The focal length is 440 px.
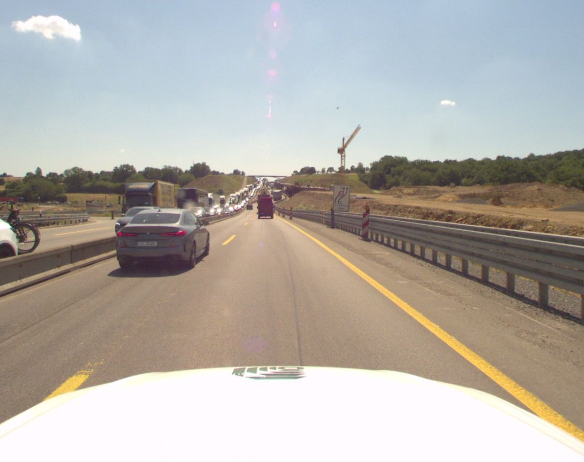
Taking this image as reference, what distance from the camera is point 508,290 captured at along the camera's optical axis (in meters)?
8.28

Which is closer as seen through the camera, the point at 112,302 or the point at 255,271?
the point at 112,302

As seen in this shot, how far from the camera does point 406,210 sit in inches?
1616

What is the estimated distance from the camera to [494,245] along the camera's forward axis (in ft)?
28.1

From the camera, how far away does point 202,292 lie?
24.8 feet

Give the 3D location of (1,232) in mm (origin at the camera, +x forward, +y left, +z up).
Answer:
(8649, 5964, -27)

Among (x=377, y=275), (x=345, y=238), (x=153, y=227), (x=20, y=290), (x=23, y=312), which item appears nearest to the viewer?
(x=23, y=312)

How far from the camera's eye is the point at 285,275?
944 centimetres

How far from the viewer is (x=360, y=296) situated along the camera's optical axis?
743 cm

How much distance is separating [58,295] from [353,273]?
19.2ft

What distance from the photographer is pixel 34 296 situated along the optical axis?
7.15m

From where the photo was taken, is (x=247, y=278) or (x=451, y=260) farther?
(x=451, y=260)

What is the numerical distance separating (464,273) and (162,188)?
30364 millimetres

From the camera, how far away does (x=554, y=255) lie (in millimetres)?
6733

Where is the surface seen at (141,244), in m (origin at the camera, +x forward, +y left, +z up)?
(8.90, 3.10, -0.27)

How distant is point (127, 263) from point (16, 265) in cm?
198

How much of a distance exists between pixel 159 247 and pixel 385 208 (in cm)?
4036

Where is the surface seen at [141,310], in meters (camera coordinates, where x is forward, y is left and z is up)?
(6.28, 2.17, -1.12)

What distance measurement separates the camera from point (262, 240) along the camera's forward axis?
1867cm

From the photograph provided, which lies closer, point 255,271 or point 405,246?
point 255,271

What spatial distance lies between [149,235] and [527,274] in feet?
22.6

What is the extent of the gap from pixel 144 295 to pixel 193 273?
2380 mm

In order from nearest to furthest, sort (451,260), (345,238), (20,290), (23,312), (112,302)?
(23,312) → (112,302) → (20,290) → (451,260) → (345,238)
